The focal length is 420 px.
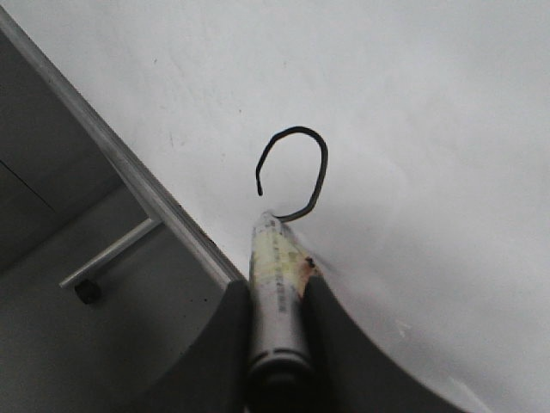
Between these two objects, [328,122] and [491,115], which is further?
[328,122]

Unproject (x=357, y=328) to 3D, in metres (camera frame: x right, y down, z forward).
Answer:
(0.016, 0.027, 0.087)

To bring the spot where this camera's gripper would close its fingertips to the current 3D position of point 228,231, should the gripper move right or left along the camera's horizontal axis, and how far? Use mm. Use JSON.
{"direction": "left", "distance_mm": 29}

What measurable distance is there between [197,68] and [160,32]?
36 millimetres

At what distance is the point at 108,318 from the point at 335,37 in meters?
1.162

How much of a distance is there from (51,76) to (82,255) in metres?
1.020

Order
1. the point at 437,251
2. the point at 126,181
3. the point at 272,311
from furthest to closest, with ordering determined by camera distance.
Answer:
the point at 126,181 → the point at 437,251 → the point at 272,311

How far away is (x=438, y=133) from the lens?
0.148m

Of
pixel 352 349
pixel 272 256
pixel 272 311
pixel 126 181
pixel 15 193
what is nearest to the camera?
pixel 352 349

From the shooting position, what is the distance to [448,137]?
14.6cm

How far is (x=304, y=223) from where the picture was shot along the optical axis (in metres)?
0.199

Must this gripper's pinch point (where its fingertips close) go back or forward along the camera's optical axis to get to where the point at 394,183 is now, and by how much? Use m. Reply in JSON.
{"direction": "forward", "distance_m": 0.046}

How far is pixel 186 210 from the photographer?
10.29 inches

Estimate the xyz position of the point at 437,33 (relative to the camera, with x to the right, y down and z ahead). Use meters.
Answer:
(0.053, -0.054, 0.140)

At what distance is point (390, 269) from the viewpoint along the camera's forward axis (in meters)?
0.174

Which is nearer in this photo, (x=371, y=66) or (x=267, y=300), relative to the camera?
(x=267, y=300)

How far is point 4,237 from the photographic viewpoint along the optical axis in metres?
1.144

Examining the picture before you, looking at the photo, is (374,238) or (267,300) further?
(374,238)

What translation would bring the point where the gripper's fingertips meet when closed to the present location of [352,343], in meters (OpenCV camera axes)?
(0.013, -0.004, -0.037)

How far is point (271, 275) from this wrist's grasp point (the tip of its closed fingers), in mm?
10

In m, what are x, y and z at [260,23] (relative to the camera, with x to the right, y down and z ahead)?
(-0.008, -0.077, 0.187)

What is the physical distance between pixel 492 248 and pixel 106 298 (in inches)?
47.15

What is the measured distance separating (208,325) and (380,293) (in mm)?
109

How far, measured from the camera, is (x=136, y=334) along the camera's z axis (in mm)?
1124

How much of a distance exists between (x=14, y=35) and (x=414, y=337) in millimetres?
400

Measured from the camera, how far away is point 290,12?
0.176 metres

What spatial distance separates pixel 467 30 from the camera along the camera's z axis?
134 millimetres
